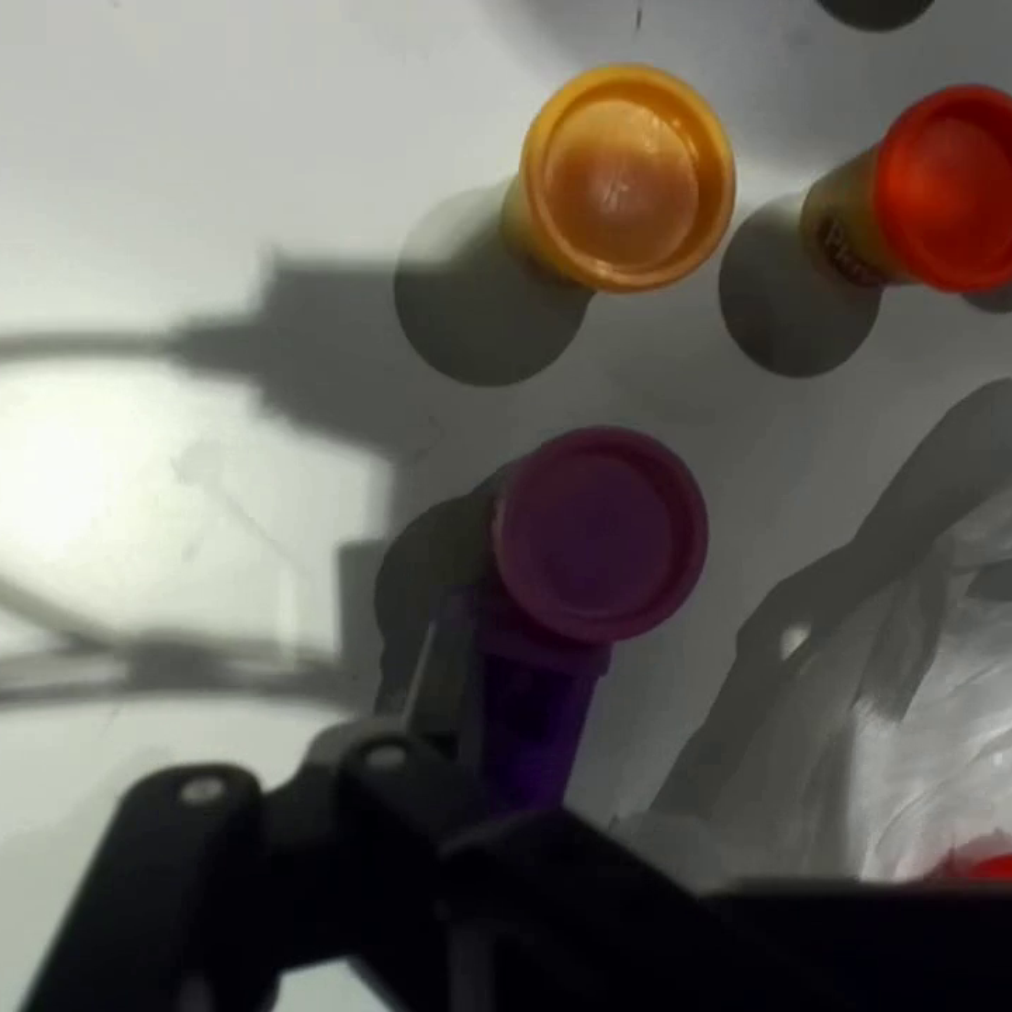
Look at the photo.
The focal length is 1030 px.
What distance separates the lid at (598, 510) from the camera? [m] about 0.239 metres
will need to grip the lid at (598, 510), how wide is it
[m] about 0.050 metres
